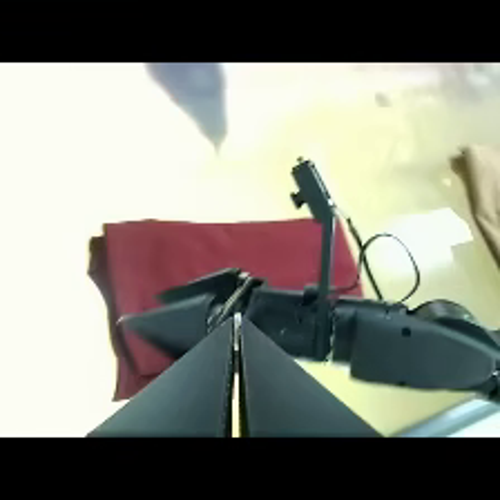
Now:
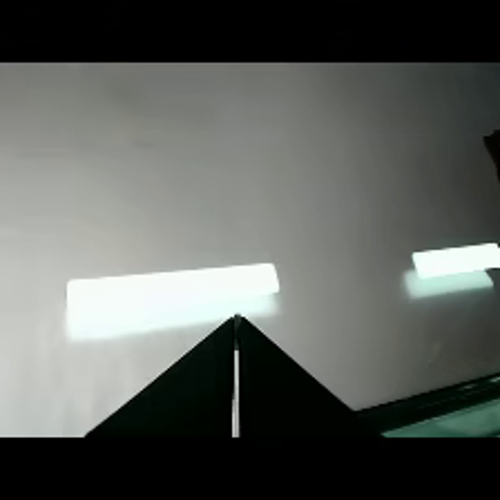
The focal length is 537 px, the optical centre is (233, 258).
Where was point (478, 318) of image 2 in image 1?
hidden
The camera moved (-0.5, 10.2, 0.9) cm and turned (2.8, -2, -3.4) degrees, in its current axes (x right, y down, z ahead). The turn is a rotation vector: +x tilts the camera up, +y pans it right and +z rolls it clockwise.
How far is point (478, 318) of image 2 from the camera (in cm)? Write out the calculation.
Match in image 1: hidden, so can't triangulate
Depth ≈ 70.4 cm
